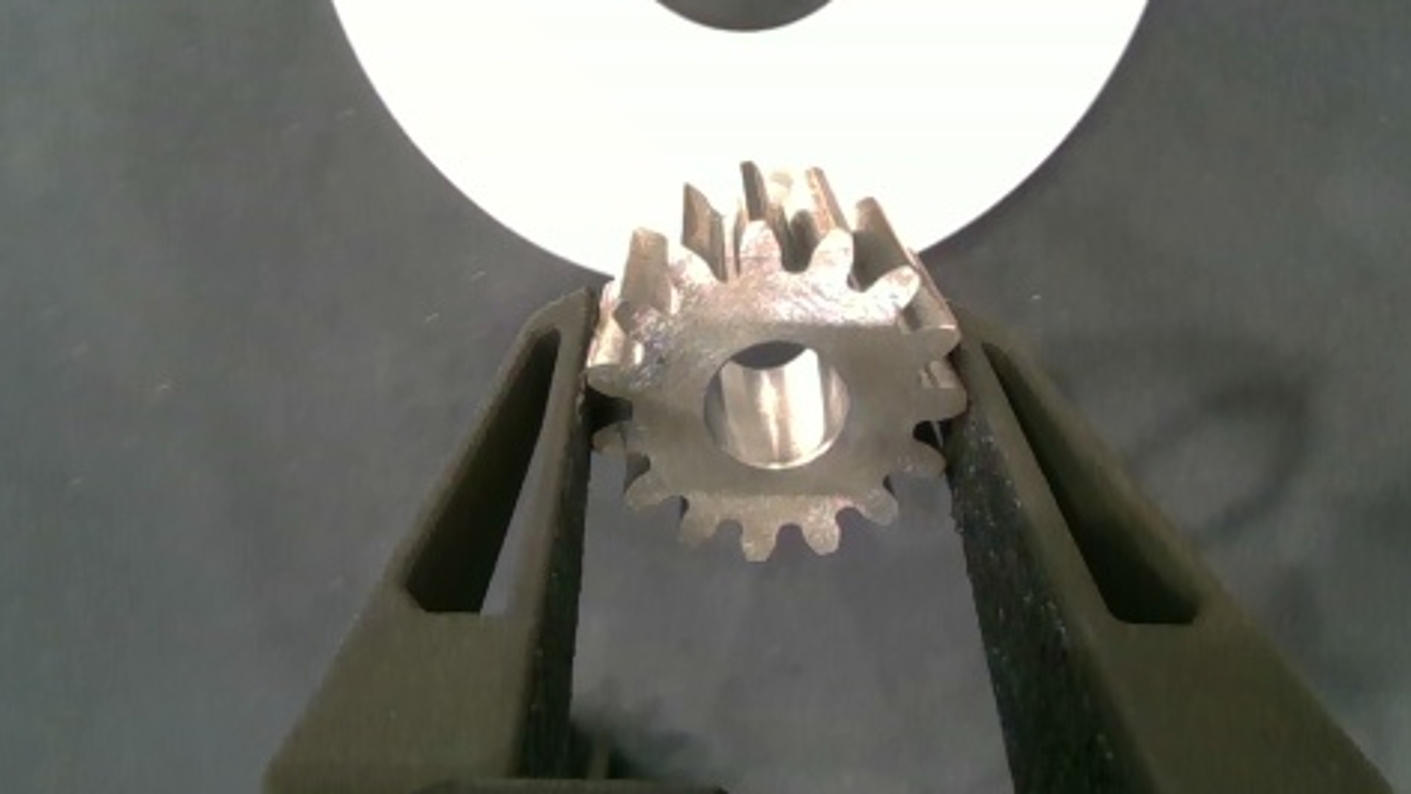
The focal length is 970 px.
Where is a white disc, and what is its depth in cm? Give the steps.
Position in the image: (580, 102)
Edge pixels: (356, 47), (1123, 47)
Span in pixels = 1123 - 356 = 767 px
True span ~ 13.2 cm
Distance = focal length * true span / span in pixels = 970 * 13.2 / 767 = 16.7 cm
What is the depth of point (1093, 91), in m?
0.168
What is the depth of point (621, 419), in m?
0.108
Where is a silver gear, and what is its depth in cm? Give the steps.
Position in the image: (780, 332)
Edge pixels: (616, 446), (930, 281)
Span in pixels = sqrt((930 - 616)**2 + (446 - 281)**2) = 355 px
True span ~ 3.9 cm
Distance = focal length * true span / span in pixels = 970 * 3.9 / 355 = 10.7 cm
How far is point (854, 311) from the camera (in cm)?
10.1
